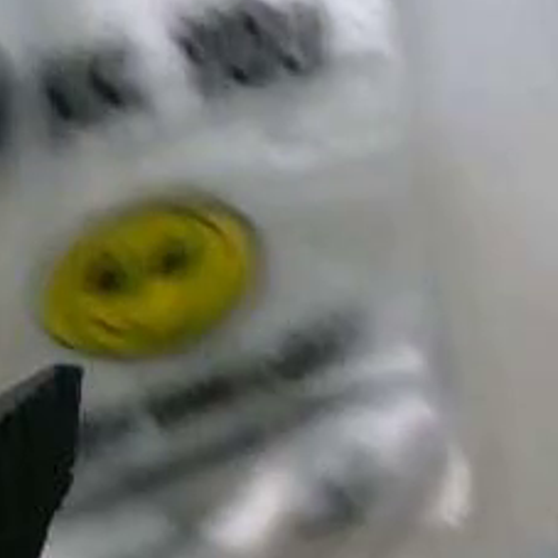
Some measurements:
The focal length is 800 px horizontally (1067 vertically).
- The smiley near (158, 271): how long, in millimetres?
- 120 mm.
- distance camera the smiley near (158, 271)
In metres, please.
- 0.446 m.
